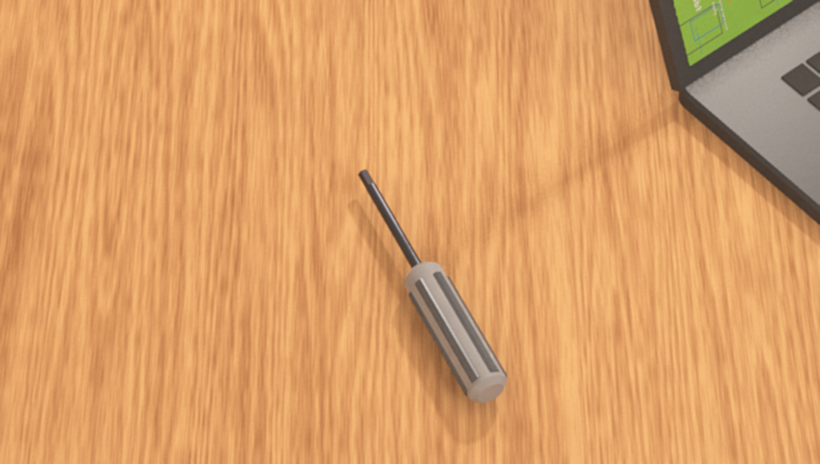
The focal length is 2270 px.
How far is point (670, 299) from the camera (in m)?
1.115
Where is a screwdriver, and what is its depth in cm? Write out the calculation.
Pixel: (445, 314)
Edges: (409, 295), (445, 274)
Size in pixels = sqrt((445 - 409)^2 + (295 - 274)^2) = 42 px
Real size: about 2.0 cm
Distance = focal length * real size / size in pixels = 2270 * 2.0 / 42 = 108.1 cm
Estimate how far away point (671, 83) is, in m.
1.187
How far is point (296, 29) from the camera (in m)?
1.209
